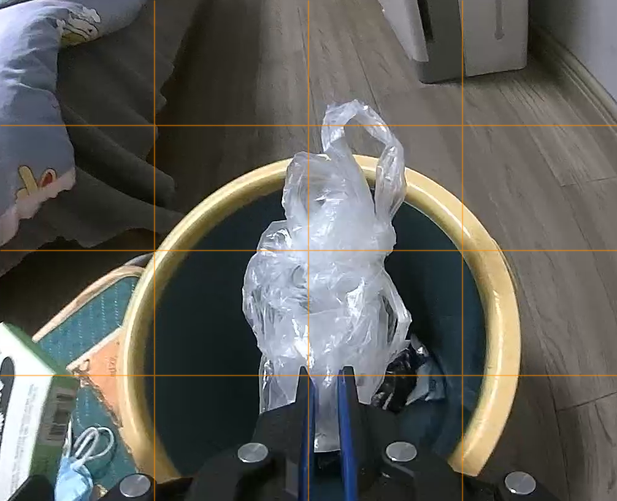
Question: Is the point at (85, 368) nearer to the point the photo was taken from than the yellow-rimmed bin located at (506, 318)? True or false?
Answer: false

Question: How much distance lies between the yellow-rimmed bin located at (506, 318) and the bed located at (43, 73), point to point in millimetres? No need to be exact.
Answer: 506 mm

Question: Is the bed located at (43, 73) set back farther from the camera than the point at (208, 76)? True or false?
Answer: false

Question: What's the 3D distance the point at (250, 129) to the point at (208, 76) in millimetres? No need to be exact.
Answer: 349 mm

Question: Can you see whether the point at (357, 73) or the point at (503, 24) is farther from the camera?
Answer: the point at (357, 73)

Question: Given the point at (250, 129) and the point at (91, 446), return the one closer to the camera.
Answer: the point at (91, 446)

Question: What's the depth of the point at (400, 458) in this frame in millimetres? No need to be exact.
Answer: 67 mm

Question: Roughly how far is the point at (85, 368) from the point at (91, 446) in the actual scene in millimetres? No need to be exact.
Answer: 72 mm

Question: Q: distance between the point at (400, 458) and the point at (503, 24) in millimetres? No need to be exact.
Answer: 724 mm

